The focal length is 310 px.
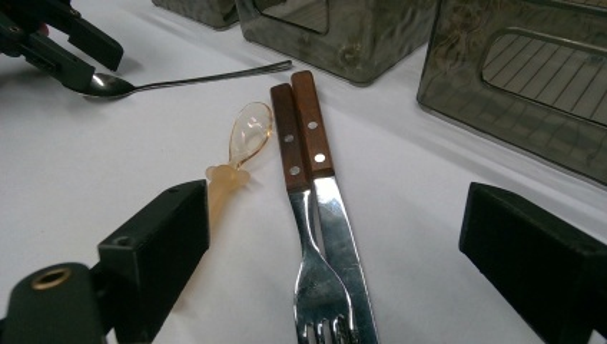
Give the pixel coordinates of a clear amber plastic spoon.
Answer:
(238,151)

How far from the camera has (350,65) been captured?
0.740 ft

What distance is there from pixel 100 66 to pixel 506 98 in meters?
0.334

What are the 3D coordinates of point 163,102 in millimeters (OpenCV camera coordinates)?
(-110, -55, 245)

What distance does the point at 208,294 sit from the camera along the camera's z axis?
5.42 inches

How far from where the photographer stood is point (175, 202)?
3.03 inches

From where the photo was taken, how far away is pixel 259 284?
0.138 meters

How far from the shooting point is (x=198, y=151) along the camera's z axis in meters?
0.202

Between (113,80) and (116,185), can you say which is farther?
(113,80)

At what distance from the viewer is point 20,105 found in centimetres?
26.4

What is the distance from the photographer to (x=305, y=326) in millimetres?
124

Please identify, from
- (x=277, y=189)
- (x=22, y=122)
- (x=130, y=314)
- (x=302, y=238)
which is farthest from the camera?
(x=22, y=122)

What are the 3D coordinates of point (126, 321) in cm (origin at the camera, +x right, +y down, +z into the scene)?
(-3.5, 3.0, 6.1)

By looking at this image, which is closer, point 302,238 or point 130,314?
point 130,314

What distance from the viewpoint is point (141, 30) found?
34.6cm

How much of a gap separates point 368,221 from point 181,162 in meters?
0.121

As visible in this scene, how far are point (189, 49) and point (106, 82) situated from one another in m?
0.084

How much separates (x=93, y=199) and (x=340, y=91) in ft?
0.578

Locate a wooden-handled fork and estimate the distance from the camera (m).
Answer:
[297, 215], 0.157 m
